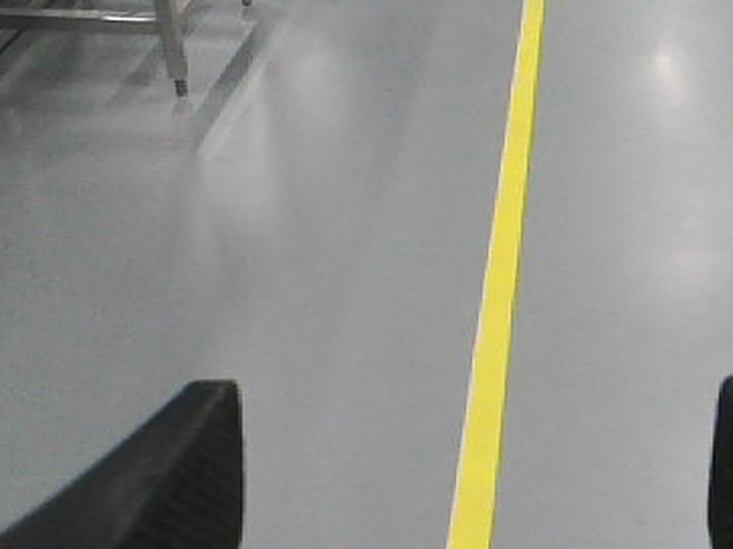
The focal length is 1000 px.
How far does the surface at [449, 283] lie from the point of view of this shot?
approximately 1.78 metres

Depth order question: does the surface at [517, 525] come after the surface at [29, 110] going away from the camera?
no

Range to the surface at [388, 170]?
approximately 2.10 metres

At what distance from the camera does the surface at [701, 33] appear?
approximately 2.56 metres

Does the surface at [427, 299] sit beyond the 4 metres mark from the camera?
no

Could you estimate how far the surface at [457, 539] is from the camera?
approximately 1.35 metres

